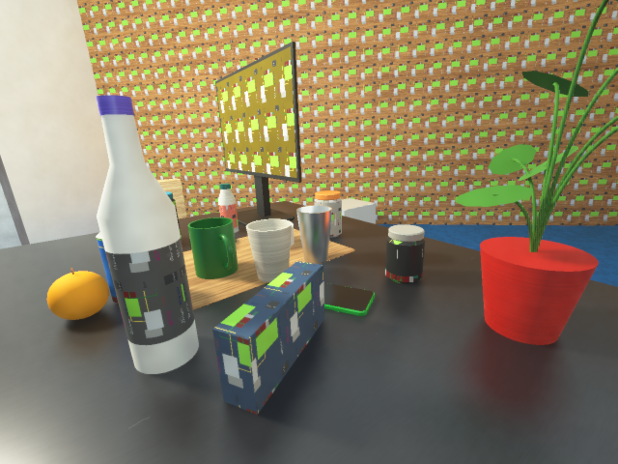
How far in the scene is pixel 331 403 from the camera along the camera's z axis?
0.983ft

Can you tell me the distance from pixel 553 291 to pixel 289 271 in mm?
308

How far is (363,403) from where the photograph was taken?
298mm

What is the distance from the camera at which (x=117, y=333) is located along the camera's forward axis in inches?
16.76

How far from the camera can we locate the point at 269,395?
0.31 meters

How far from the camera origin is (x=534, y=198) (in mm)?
381

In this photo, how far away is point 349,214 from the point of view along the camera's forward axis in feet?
8.41

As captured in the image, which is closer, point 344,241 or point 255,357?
point 255,357

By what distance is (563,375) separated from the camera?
32.3cm

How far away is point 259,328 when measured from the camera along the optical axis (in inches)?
11.00

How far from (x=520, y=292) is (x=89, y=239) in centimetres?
104.0

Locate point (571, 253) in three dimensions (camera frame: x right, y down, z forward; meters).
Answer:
(0.322, 0.027, 0.367)

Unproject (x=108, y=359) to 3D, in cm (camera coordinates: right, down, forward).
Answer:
(-25.2, 16.0, 37.6)

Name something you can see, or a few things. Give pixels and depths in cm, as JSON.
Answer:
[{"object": "bottle", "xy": [144, 248], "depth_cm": 30.7}, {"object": "jar", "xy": [405, 253], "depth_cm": 51.4}, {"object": "monitor", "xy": [262, 126], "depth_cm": 89.0}, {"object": "cup", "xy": [315, 232], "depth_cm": 61.0}]

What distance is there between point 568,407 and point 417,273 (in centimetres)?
26.6

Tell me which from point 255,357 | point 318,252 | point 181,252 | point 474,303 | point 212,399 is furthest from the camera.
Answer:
point 318,252

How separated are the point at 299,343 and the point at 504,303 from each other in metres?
0.26

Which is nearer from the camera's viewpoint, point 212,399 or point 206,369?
point 212,399
